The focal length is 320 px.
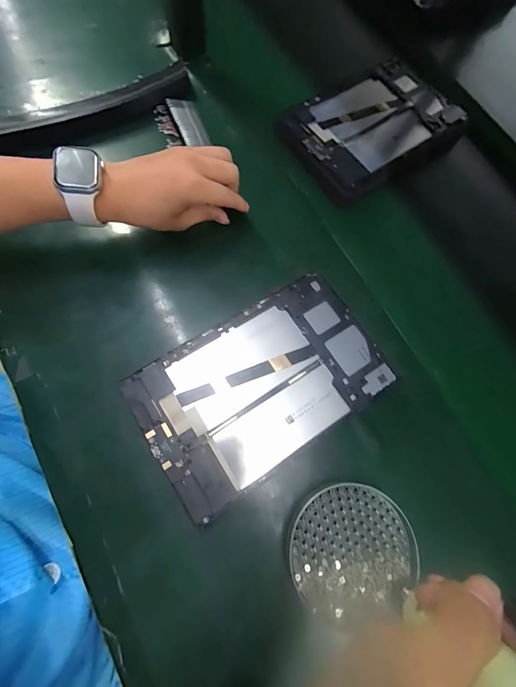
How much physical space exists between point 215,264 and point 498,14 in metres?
0.750

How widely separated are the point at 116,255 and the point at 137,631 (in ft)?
1.245

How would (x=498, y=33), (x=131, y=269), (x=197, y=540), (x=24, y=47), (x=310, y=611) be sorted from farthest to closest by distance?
(x=498, y=33) > (x=24, y=47) > (x=131, y=269) > (x=197, y=540) > (x=310, y=611)

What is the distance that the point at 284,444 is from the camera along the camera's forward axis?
11.73 inches

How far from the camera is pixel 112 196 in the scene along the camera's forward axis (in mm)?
302

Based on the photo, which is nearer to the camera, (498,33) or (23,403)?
(23,403)

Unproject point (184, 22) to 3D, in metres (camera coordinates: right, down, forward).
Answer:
(-0.171, -0.745, 0.735)

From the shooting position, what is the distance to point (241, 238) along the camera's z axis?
38.9 centimetres

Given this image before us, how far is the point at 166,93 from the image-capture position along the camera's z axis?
0.425 meters

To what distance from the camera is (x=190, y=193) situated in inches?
12.09

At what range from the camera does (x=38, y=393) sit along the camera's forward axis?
314 mm

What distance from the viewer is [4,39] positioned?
0.449 metres

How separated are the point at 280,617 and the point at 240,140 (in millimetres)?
542

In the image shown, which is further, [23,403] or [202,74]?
[202,74]

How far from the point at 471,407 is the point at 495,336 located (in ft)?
0.361

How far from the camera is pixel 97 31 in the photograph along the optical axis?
1.535 ft

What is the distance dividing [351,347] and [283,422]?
106 mm

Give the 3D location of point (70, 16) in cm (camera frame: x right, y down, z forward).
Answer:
(-27.2, -47.5, 46.0)

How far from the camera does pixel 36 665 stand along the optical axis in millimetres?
293

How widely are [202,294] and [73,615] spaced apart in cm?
35.3

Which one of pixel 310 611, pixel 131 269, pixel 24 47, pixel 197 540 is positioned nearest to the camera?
pixel 310 611

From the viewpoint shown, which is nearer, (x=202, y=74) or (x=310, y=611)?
(x=310, y=611)

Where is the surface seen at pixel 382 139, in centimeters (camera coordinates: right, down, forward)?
(16.8, -27.6, 42.8)
